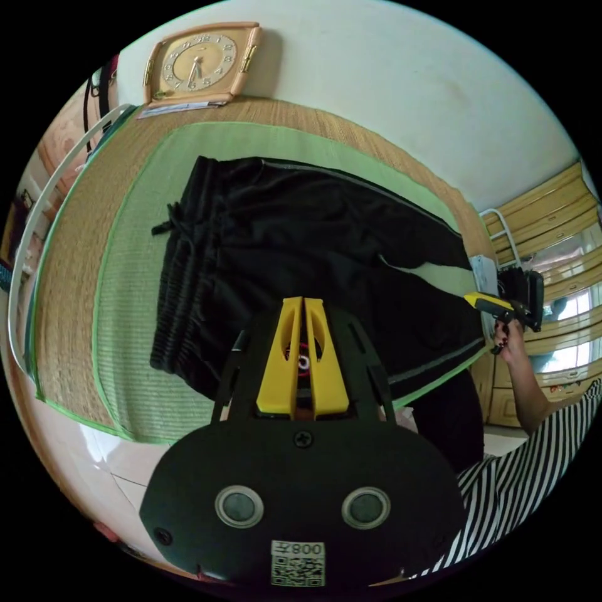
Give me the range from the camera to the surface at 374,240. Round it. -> 29cm
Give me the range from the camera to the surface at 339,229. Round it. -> 27cm
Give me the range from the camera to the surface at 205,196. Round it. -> 21cm
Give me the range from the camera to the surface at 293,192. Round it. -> 26cm
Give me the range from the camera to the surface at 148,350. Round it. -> 17cm
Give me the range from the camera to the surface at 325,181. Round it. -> 29cm
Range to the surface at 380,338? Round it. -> 27cm
